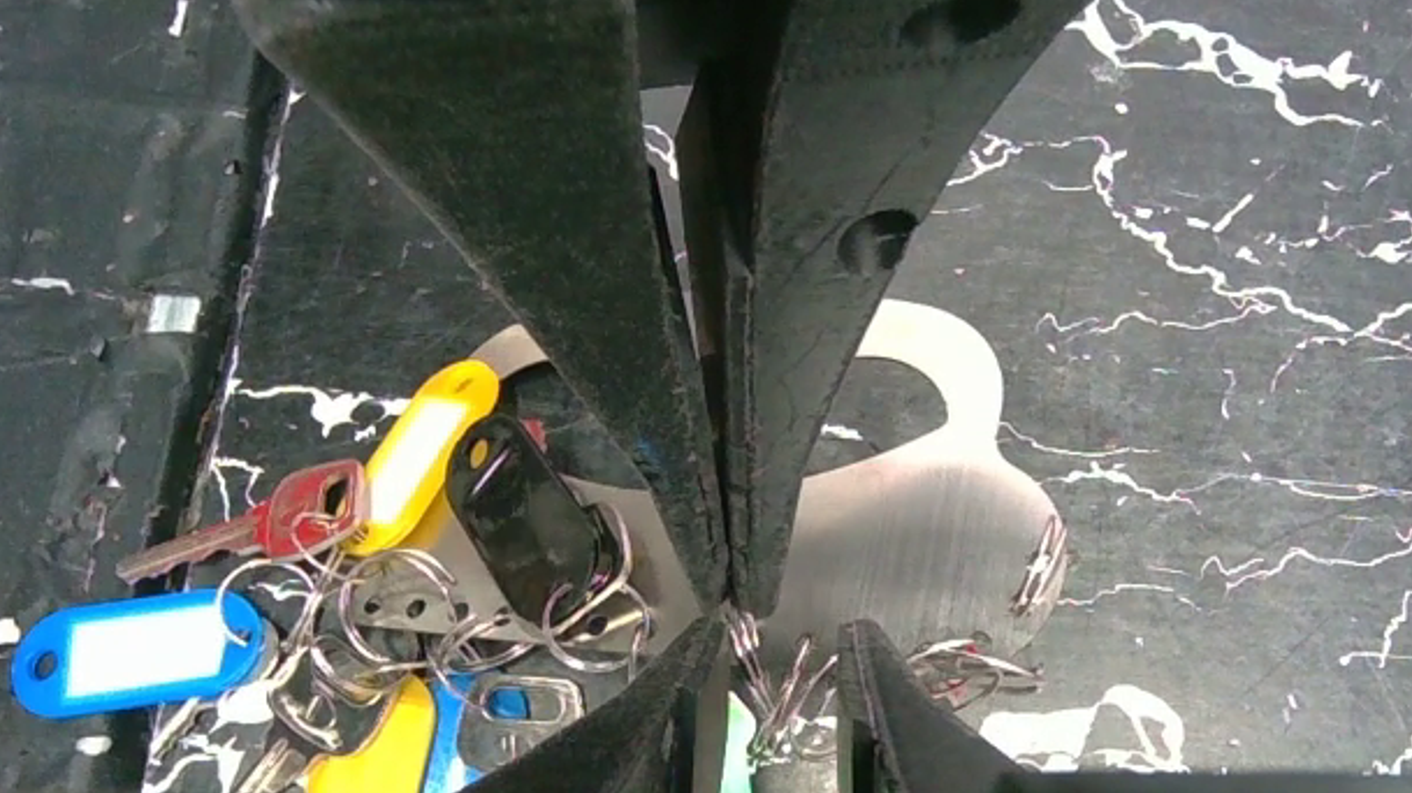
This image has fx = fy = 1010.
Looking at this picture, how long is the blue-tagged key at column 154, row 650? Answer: 5.0 cm.
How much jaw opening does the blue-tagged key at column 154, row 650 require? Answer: 2.2 cm.
